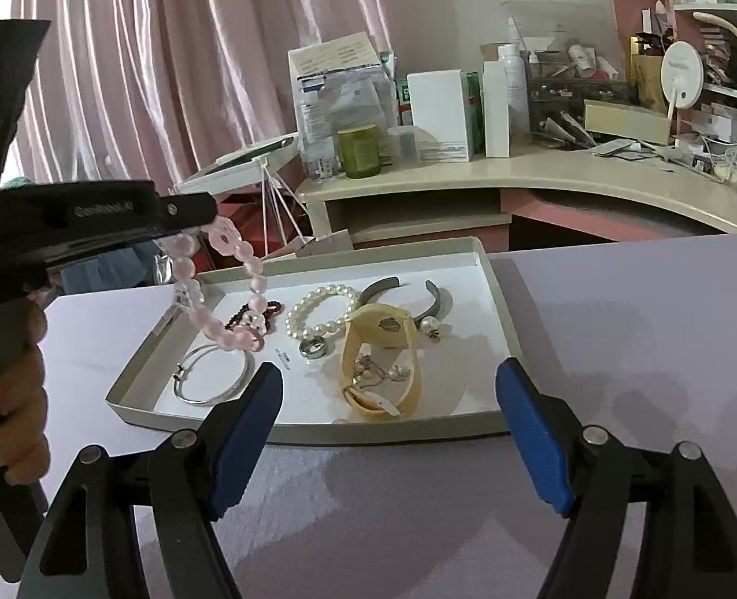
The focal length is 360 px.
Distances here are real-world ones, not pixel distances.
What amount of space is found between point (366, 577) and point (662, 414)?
0.605ft

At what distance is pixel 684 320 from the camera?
0.195 m

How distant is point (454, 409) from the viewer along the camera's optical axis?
20.0 centimetres

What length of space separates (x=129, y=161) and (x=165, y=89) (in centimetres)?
29.7

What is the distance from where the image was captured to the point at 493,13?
0.693 m

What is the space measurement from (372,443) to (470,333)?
0.355ft

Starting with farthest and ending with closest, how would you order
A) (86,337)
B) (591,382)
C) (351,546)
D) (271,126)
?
(271,126) → (86,337) → (591,382) → (351,546)

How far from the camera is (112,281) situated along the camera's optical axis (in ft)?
2.900

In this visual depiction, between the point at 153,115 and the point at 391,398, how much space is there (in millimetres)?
1069

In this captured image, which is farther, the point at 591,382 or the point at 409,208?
the point at 409,208

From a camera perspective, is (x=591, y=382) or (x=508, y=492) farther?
(x=591, y=382)

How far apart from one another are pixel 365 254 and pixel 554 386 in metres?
0.205

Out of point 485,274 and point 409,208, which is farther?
point 409,208

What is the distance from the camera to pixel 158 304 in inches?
15.07

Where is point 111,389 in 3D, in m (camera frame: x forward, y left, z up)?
(0.223, 0.204, -0.075)

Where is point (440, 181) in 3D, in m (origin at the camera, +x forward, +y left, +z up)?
(0.585, -0.123, 0.203)

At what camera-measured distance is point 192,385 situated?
258 mm

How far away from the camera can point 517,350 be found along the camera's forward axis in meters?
0.196

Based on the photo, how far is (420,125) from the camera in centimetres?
63.1

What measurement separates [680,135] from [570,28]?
420mm

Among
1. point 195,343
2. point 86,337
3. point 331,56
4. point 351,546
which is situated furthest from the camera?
point 331,56

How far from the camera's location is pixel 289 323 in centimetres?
29.4

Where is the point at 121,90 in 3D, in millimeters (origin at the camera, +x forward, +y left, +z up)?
(784, 808, 638)
